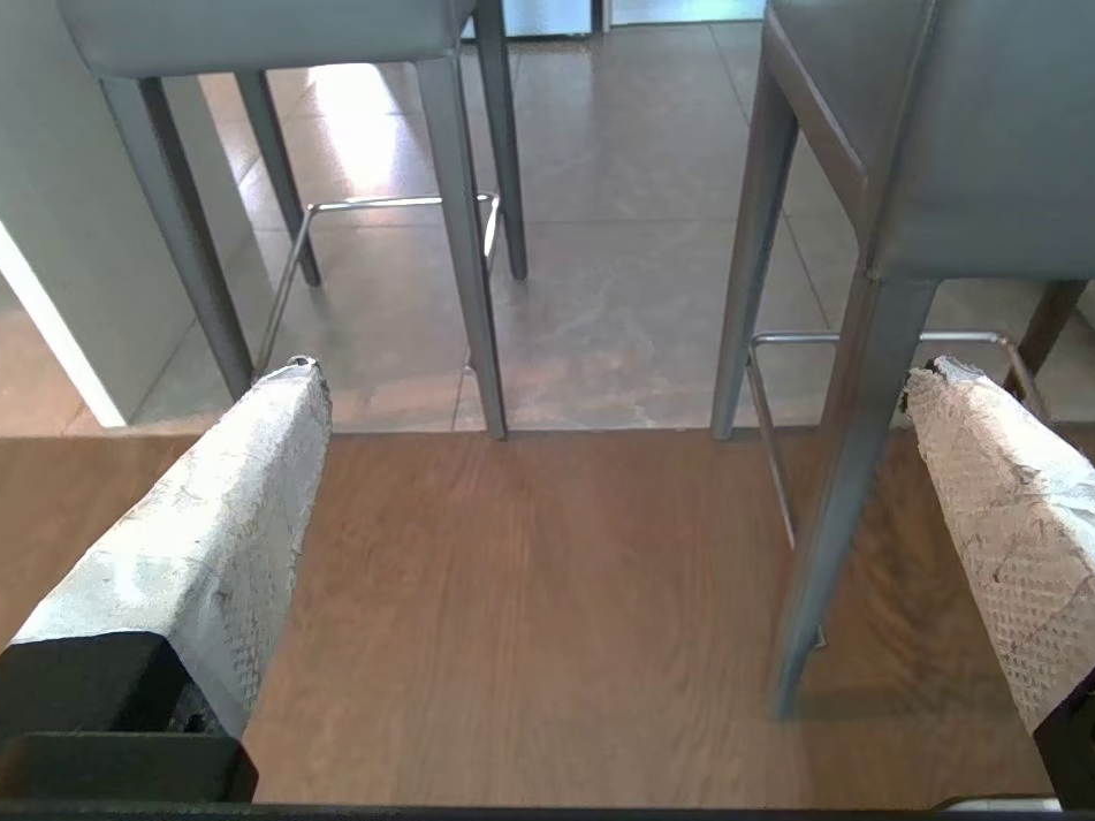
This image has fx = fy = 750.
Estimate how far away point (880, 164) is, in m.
0.395
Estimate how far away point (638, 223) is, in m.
1.477
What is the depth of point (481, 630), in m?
0.854
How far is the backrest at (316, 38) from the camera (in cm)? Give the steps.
True size ~ 36.2 cm
Edge pixels: (74, 38), (458, 38)
Size in the image = 458 - 74 = 384 px
Distance from the camera = focal length * true size / size in the image = 750 * 36.2 / 384 = 70.7 cm
